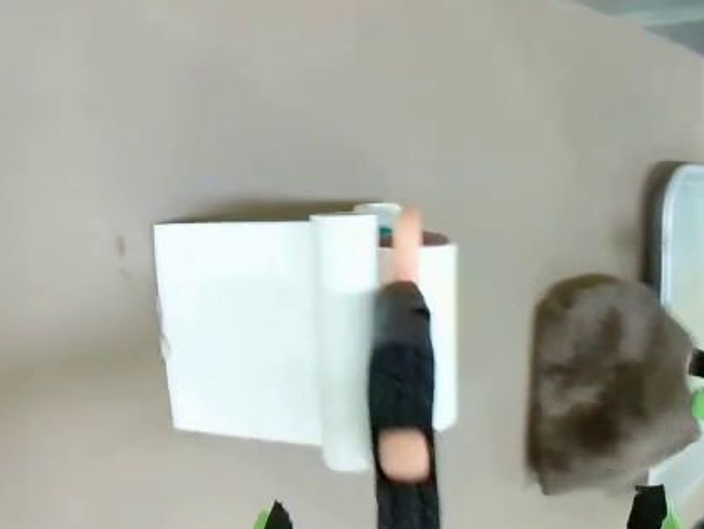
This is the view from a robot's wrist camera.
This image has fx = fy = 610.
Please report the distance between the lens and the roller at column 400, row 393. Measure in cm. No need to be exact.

Depth: 18 centimeters.

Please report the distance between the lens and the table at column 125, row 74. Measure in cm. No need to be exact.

Depth: 27 centimeters.

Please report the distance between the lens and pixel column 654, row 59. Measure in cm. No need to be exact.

Depth: 51 centimeters.

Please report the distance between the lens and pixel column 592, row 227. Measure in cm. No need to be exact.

Depth: 47 centimeters.

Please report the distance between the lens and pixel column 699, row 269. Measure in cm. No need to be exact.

Depth: 58 centimeters.

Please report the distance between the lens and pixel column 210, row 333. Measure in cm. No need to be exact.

Depth: 28 centimeters.

